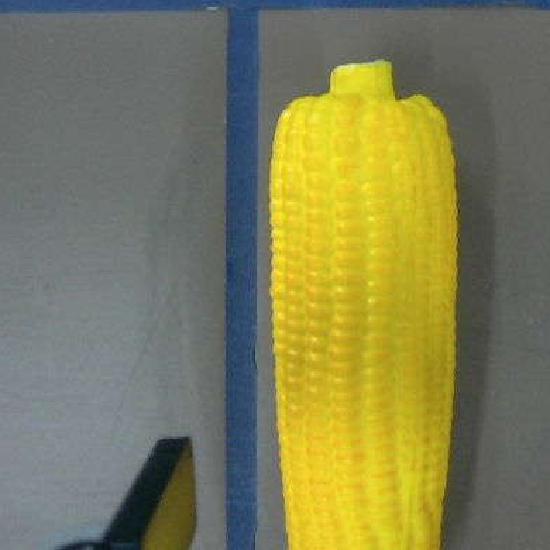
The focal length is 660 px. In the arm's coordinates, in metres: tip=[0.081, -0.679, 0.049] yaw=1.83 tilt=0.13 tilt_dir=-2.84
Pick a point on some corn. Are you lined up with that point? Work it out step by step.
Corn: pixel (363, 186)
Where the gripper would land: (387, 444)
Offset right in the image ≈ -0.006 m
Offset up in the image ≈ 0.065 m
Image right, in the arm's axes = (cos(yaw), sin(yaw)) = (cos(1.83), sin(1.83)) = (-0.256, 0.967)
Image up, in the arm's axes = (-sin(yaw), cos(yaw)) = (-0.967, -0.256)
Move = offset right × image right + offset up × image up = -0.006 × (-0.256, 0.967) + 0.065 × (-0.967, -0.256) = (-0.061, -0.022) m
Goal = tip + move = (0.081, -0.679) + (-0.061, -0.022) = (0.020, -0.701) m
Distance to move = √((-0.061)² + (-0.022)²) = 0.065 m
Lined up (within 0.02 m)? 0.065 ≥ 0.02, so no
